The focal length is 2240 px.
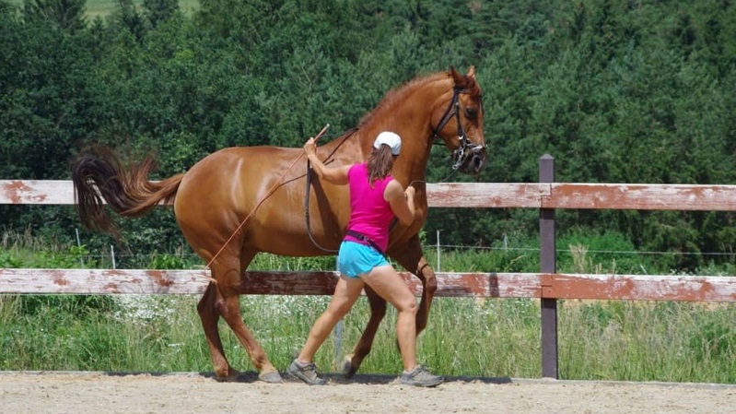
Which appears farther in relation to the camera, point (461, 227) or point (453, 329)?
point (461, 227)

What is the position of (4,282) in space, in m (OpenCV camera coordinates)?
(-2.58, 0.54, 15.87)

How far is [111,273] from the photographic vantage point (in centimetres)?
1578

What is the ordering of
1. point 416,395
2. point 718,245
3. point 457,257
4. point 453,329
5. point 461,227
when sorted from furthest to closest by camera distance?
point 461,227
point 718,245
point 457,257
point 453,329
point 416,395

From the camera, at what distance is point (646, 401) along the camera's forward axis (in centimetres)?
1339

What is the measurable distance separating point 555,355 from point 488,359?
1.05m

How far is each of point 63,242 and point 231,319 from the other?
30.9 meters

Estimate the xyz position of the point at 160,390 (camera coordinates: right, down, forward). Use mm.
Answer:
(-1299, 1149, 14047)

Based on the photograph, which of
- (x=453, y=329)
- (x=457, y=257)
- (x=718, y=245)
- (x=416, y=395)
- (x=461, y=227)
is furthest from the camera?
(x=461, y=227)

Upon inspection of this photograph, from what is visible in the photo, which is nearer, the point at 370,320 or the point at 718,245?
the point at 370,320

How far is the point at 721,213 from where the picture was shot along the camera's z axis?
6222 cm

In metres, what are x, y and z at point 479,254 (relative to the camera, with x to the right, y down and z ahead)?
(2.53, 1.09, 50.94)

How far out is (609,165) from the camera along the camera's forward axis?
73.1 metres

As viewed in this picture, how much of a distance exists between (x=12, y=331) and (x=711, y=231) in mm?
44489

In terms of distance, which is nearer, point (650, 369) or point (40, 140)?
point (650, 369)

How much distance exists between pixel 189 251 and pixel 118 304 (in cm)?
2617

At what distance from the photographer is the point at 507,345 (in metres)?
16.4

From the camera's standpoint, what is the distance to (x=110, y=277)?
1577cm

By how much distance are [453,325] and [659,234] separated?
42286 mm

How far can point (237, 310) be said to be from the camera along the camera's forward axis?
1503 centimetres

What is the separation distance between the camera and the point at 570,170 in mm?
74689

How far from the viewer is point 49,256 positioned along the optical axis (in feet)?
78.2

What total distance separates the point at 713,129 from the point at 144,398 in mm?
61018
